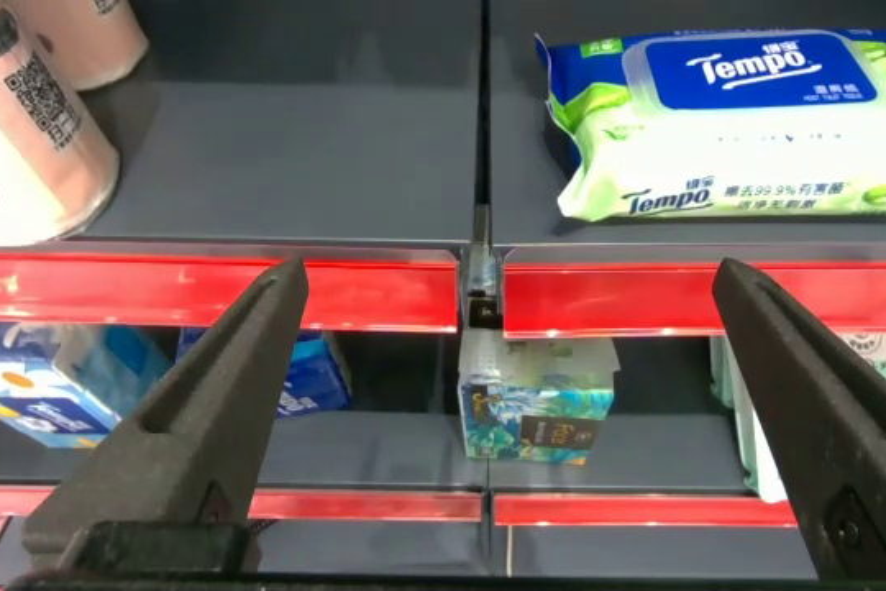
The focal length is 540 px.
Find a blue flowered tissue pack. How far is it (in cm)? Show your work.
Location: (535, 388)
Opposite edges: (459, 392), (611, 403)
Apparent span = √((611 − 459)² + (403 − 392)²) = 152 px
Real span ≈ 13.1 cm
Depth = focal length × real span ÷ apparent span = 540 × 13.1 ÷ 152 = 46.5 cm
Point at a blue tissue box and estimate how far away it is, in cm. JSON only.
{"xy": [315, 391], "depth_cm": 60.6}
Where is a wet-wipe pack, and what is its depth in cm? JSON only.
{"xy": [742, 122], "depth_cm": 24.0}
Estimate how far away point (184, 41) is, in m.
0.367
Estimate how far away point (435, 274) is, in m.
0.263
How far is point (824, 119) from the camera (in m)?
0.238
